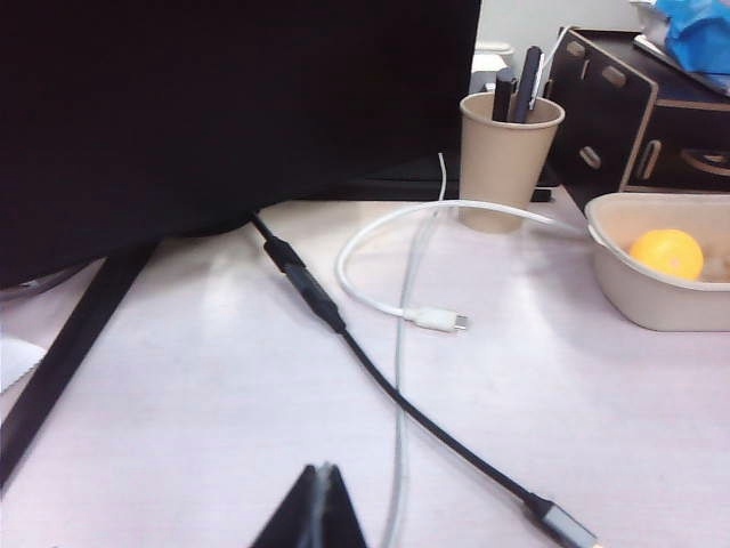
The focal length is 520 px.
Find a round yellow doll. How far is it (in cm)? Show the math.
Position in the image: (667, 254)
Edge pixels: (635, 240), (703, 262)
Apparent size = √((703 − 635)² + (262 − 240)²) = 71 px
Physical size ≈ 4.4 cm
Distance from the camera = focal length × physical size / apparent size = 520 × 4.4 / 71 = 32.2 cm
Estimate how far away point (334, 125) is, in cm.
34.8
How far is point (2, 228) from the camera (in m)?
0.261
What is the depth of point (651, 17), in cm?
42.4
